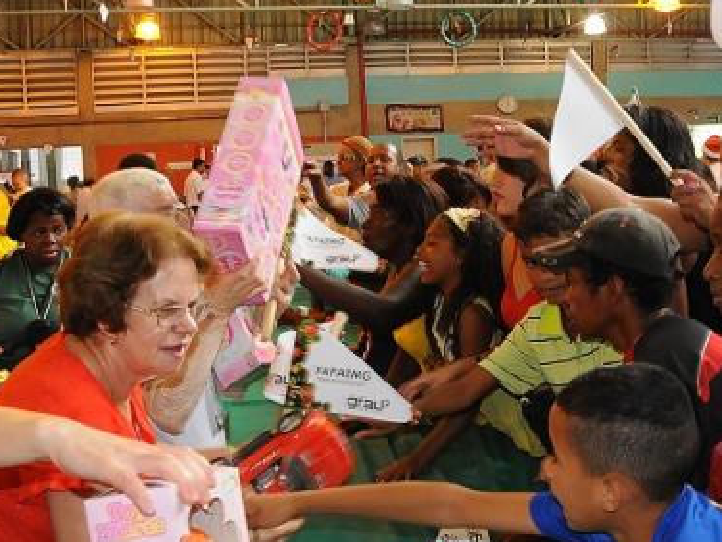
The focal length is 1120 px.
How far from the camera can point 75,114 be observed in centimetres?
1843

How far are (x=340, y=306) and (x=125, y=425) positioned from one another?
109 inches

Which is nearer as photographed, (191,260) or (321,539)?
(191,260)

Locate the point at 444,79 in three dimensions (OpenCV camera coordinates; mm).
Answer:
(1387, -3157, 18483)

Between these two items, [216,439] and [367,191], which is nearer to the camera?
[216,439]

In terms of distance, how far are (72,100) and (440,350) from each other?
14.8m

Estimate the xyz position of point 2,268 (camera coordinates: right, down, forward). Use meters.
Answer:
(-1.51, -0.01, 5.03)

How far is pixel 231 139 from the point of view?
2.45 metres

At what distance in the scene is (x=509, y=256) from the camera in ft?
13.6

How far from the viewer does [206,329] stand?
272 centimetres

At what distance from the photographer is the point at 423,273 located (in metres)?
4.54

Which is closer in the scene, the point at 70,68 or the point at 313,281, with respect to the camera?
the point at 313,281

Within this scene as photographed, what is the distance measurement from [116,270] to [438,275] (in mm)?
2478

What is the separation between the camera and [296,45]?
18.6 meters

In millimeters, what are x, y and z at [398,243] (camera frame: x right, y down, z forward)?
(176, -129, 5191)

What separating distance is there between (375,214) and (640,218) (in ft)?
8.53

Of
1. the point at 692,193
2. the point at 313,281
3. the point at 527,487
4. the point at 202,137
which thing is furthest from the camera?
the point at 202,137

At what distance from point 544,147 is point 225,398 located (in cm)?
251

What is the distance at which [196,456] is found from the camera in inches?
57.4

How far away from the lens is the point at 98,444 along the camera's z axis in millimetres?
1351

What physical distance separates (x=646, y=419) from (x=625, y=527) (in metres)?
0.20

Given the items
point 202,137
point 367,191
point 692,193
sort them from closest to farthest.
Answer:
1. point 692,193
2. point 367,191
3. point 202,137

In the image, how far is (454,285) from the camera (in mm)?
4498
